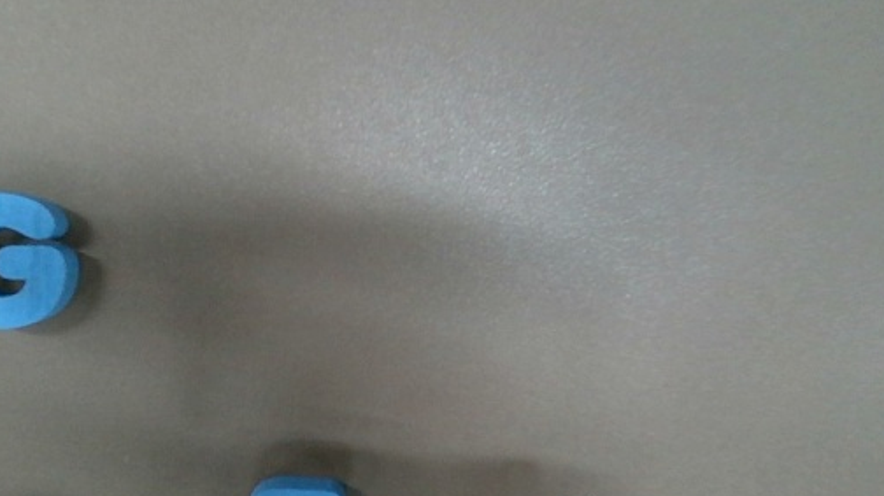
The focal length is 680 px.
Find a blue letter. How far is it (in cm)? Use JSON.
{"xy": [44, 265], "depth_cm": 15.3}
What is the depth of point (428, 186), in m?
0.163
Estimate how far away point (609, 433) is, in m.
0.171
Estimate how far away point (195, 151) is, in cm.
16.0
